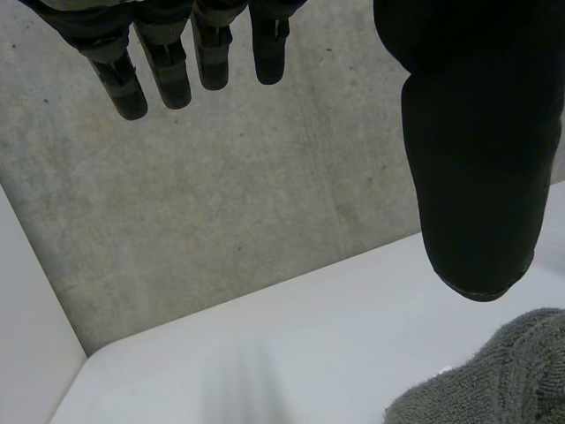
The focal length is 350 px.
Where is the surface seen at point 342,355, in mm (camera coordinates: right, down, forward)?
(81, 192, 471)

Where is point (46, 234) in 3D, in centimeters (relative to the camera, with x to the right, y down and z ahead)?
(-44.2, 3.6, 64.0)

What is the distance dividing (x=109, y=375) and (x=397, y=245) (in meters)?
0.606

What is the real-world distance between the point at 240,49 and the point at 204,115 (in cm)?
13.9

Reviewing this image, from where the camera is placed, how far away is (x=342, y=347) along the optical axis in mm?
487

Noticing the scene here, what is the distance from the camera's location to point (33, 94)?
1.944 ft

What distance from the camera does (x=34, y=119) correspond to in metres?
0.600

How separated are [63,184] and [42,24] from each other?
10.57 inches

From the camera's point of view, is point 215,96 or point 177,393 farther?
point 215,96

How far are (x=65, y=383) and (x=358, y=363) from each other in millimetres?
499

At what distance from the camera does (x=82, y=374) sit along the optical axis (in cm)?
61.2

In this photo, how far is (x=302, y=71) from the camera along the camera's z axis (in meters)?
0.671

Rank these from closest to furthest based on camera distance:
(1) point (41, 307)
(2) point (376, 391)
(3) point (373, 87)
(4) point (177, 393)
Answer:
(2) point (376, 391) < (4) point (177, 393) < (1) point (41, 307) < (3) point (373, 87)

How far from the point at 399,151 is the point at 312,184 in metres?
0.203

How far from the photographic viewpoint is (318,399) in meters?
0.410

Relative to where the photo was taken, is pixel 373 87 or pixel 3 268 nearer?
pixel 3 268

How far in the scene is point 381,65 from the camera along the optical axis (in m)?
0.699

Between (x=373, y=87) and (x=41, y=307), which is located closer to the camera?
(x=41, y=307)

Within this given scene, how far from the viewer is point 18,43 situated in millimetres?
573

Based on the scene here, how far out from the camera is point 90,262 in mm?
665

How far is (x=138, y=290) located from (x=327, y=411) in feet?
1.517

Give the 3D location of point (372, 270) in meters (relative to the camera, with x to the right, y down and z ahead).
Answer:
(0.175, 0.109, 0.676)

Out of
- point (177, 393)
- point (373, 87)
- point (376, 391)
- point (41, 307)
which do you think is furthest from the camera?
point (373, 87)
